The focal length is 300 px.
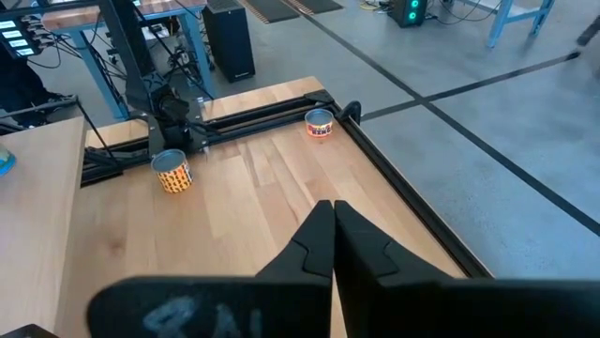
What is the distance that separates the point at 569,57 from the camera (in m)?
2.689

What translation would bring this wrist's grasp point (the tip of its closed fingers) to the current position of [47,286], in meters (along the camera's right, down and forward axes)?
(-0.269, 0.105, 0.197)

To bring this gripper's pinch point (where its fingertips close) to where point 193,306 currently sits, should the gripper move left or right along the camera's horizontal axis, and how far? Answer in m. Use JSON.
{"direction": "left", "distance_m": 0.023}

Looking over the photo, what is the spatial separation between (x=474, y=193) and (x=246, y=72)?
2021 mm

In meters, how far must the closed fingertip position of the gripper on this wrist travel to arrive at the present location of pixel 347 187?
0.478

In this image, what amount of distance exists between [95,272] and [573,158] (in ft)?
7.728

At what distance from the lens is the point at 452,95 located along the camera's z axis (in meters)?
2.358

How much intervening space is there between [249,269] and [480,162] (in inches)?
69.53

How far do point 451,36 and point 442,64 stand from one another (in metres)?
0.704

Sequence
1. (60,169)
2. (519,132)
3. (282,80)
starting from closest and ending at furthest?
(60,169) → (519,132) → (282,80)

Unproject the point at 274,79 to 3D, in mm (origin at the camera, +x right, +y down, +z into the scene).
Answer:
(-237, -760, 2688)

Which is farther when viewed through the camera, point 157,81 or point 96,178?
point 96,178

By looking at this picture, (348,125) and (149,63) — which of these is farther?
(348,125)

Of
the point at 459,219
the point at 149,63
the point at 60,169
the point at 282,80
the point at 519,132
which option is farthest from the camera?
the point at 282,80

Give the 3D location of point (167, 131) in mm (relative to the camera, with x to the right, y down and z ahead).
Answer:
(-283, -71, 643)

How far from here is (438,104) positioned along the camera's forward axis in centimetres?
227.1

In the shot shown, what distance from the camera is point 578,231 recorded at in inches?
56.33

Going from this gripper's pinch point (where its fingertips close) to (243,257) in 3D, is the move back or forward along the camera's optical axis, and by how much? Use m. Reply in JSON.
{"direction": "forward", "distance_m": 0.376}

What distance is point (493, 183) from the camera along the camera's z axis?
5.502ft

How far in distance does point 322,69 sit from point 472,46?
1.525 metres

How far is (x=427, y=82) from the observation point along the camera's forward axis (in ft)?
8.269

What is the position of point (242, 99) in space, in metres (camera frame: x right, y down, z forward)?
(-0.160, -0.182, 0.833)

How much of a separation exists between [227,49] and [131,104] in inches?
82.72

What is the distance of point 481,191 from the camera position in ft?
5.386

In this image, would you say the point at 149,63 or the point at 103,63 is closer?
the point at 149,63

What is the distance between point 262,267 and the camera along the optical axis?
1.550ft

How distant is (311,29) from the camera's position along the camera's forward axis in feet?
11.468
